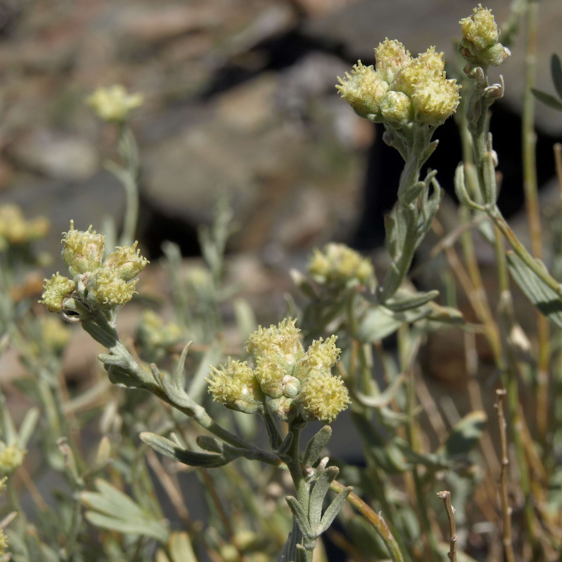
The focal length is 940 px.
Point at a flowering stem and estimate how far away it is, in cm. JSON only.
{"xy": [149, 384], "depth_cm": 12.7}
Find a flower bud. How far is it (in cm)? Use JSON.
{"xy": [481, 41], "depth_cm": 13.1}
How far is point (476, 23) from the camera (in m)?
0.131
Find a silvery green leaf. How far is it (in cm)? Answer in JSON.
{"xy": [182, 453], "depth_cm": 13.0}
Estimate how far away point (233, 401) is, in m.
0.126
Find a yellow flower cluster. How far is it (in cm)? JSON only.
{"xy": [283, 376], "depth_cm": 12.5}
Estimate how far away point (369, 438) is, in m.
0.173
